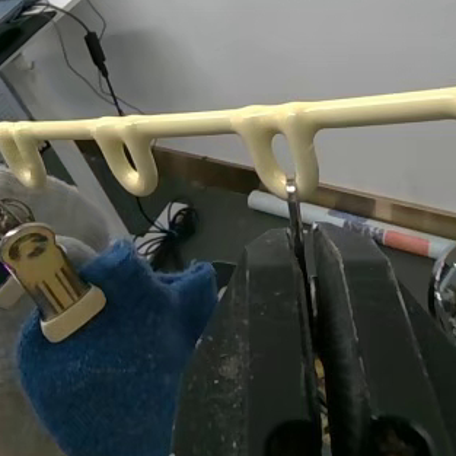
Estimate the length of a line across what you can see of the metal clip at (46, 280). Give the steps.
Real size ~ 2.8 cm
Edge pixels: (9, 232), (81, 324)
Size in pixels = sqrt((81 - 9)**2 + (324 - 232)**2) = 117 px
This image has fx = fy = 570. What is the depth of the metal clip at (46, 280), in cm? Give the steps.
Depth = focal length * real size / size in pixels = 570 * 2.8 / 117 = 13.6 cm
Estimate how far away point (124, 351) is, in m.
0.139
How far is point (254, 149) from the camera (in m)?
0.113
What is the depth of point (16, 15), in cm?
101.5
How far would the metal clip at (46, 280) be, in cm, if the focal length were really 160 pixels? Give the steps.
Depth = focal length * real size / size in pixels = 160 * 2.8 / 117 = 3.8 cm
